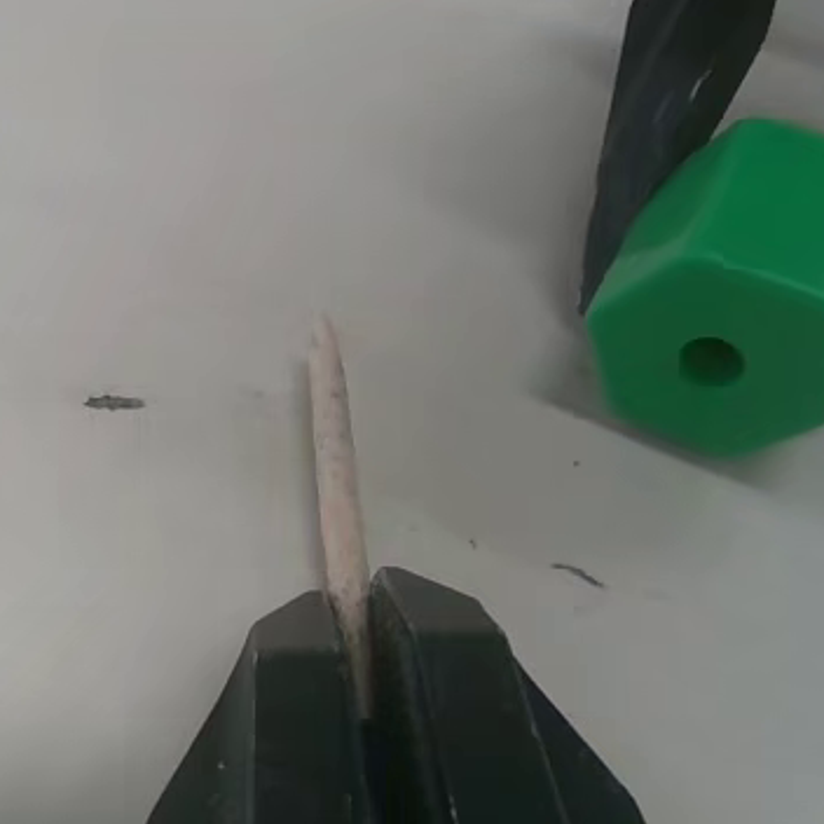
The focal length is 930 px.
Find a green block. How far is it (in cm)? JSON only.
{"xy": [729, 319], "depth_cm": 10.1}
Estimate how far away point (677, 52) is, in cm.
12.0
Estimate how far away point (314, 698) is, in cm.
7.1
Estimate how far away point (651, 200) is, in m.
0.12
